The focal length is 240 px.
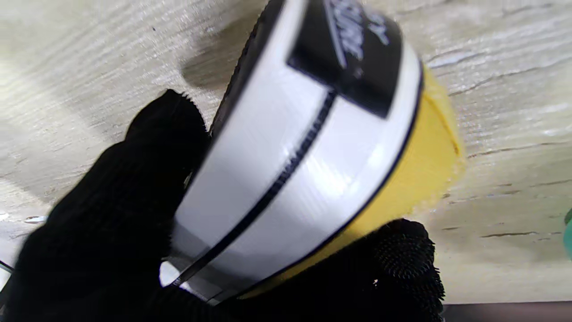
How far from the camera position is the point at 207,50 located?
3.40 inches

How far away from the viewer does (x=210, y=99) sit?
0.10 m

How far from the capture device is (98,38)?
8.6 cm

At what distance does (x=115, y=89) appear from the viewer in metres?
0.10

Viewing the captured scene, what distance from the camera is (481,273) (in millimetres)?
230

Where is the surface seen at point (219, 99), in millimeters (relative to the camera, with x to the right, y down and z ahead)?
(-25, -30, 103)

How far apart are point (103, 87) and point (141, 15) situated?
0.04 metres

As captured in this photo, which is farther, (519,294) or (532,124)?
(519,294)

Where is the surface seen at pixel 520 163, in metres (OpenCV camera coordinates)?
(0.116, -0.003, 0.116)

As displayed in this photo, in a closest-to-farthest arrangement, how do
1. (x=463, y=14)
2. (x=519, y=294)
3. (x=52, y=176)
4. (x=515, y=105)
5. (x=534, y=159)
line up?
(x=463, y=14) → (x=515, y=105) → (x=534, y=159) → (x=52, y=176) → (x=519, y=294)

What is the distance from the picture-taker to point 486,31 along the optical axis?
74 millimetres

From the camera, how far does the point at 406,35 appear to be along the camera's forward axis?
0.08 metres

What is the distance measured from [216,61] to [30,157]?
147 mm

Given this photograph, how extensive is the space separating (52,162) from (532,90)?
24.3 cm

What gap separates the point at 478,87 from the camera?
8.8 centimetres

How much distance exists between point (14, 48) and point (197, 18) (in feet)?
0.25

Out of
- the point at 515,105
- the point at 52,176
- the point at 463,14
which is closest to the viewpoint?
the point at 463,14

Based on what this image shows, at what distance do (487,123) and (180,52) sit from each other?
0.12 m

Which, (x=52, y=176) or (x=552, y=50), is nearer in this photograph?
(x=552, y=50)

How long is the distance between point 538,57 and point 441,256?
0.589 ft

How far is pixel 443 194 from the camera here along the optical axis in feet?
0.46

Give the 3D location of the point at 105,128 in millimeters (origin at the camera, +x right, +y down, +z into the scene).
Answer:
(-88, -21, 123)

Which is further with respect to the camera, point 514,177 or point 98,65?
point 514,177
